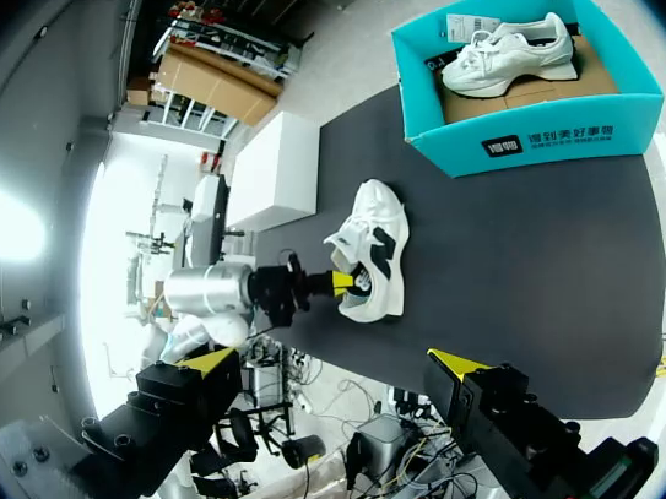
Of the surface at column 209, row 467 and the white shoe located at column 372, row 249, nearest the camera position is the white shoe located at column 372, row 249.
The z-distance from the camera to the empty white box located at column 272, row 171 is 0.668 m.
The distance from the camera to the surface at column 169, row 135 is 3.994 m.
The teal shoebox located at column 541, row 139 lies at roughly 0.242 m from the camera.
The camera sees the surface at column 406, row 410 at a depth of 1.040 m.
